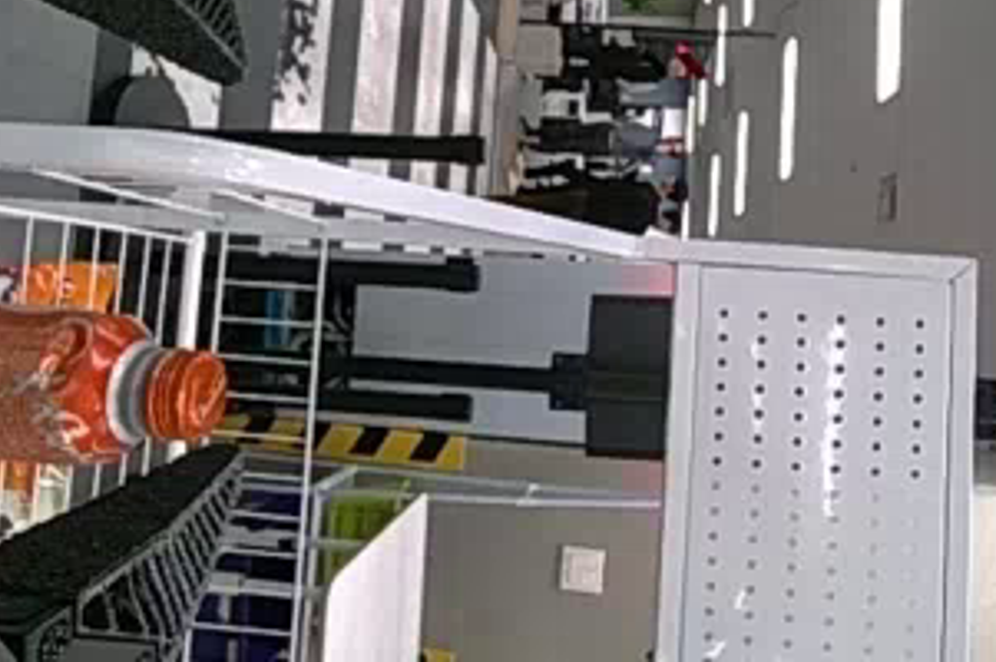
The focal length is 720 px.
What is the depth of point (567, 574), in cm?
210.7
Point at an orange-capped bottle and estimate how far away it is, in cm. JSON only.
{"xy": [57, 388], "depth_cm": 27.4}
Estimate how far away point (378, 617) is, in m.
1.380
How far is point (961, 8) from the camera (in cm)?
342.6
